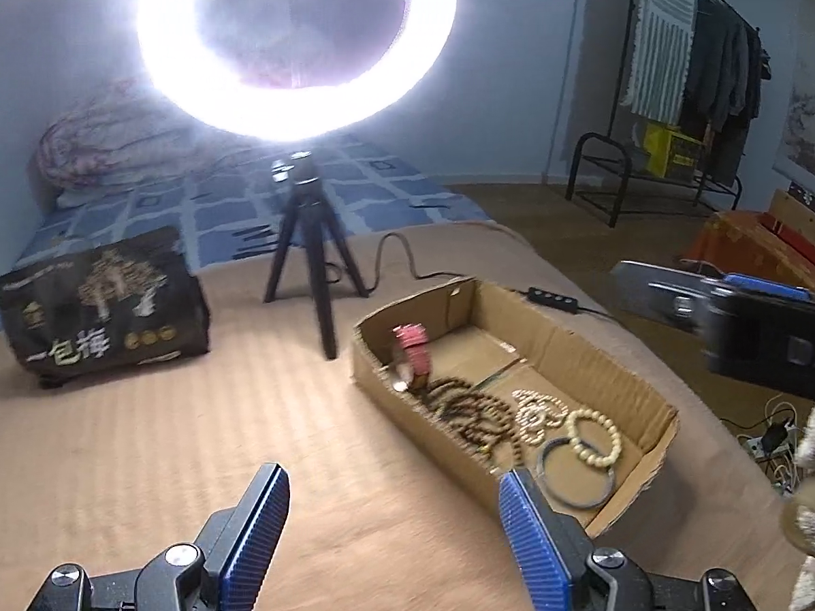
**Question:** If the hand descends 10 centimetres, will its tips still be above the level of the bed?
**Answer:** yes

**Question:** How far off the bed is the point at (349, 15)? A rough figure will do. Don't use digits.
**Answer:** thirty-three centimetres

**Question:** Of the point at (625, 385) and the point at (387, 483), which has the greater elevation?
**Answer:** the point at (625, 385)

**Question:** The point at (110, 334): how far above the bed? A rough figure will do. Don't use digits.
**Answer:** five centimetres

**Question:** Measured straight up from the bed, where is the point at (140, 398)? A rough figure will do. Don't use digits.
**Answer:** zero centimetres

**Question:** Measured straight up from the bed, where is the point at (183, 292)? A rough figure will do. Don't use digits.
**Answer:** eight centimetres

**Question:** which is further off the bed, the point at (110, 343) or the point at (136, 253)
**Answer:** the point at (136, 253)

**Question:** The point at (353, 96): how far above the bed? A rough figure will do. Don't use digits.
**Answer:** twenty-five centimetres

